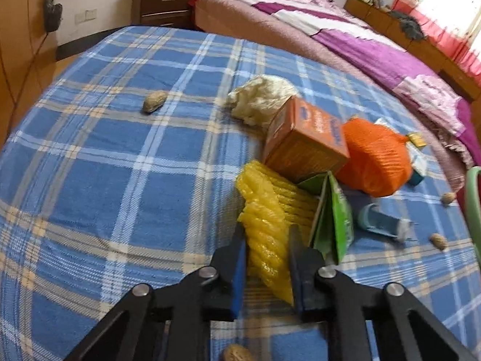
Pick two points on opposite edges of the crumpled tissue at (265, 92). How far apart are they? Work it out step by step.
Physical size: about 5.2 cm
Endpoints: (240, 120), (280, 77)
Size in pixels = sqrt((280 - 240)^2 + (120 - 77)^2) = 59 px
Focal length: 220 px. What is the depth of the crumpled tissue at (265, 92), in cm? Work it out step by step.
Distance = focal length * physical size / size in pixels = 220 * 5.2 / 59 = 19.4 cm
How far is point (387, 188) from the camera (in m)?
0.145
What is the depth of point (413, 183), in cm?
23.0
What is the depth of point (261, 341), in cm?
9.8
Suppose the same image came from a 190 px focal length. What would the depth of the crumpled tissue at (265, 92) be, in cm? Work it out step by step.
Distance = focal length * physical size / size in pixels = 190 * 5.2 / 59 = 16.7 cm
